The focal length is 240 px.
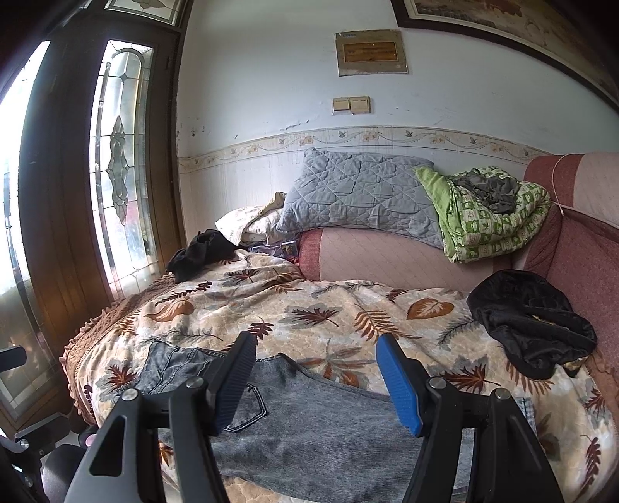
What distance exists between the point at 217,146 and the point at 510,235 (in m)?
1.471

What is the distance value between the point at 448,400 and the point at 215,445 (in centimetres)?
30.9

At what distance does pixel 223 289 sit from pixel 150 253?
788 mm

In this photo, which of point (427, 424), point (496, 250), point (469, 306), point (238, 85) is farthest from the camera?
point (238, 85)

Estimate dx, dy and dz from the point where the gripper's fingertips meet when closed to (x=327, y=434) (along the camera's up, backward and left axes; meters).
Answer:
(-0.184, -0.142, -0.017)

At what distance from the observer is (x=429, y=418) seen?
0.204 feet

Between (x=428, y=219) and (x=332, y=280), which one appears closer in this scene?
(x=428, y=219)

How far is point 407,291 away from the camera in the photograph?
73.4 centimetres

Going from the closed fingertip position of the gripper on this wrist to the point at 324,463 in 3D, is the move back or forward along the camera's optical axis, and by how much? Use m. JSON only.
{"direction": "forward", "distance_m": 0.102}

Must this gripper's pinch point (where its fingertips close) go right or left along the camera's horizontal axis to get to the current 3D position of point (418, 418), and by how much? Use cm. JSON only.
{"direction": "right", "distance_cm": 3.4}

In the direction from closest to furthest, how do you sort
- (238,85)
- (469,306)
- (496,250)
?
1. (469,306)
2. (496,250)
3. (238,85)

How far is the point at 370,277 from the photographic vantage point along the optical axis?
2.620 feet

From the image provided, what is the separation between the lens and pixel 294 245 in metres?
0.907

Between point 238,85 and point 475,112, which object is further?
point 238,85

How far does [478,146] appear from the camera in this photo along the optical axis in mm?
751

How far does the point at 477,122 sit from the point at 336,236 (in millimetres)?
857

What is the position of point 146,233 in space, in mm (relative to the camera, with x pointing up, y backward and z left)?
(225, -1086, 946)

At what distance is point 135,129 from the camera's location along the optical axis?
2.781ft

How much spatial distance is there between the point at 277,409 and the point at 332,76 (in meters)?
1.271

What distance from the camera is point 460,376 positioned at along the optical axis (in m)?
0.359

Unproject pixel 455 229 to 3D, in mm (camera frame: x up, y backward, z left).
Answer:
(128, -606, -417)

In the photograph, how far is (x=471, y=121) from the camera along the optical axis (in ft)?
2.364

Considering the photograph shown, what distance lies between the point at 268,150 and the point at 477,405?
1.261 metres

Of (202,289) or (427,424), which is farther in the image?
(202,289)

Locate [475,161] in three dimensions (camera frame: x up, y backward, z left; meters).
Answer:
(0.487, -0.782, -0.708)

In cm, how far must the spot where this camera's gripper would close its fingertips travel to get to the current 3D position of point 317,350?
37.3

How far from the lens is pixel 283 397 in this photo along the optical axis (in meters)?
0.346
